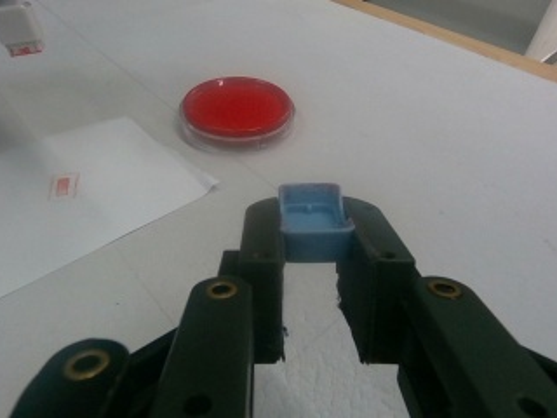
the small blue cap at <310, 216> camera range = 10cm
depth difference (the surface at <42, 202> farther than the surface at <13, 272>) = 3cm
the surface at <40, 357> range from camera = 15cm
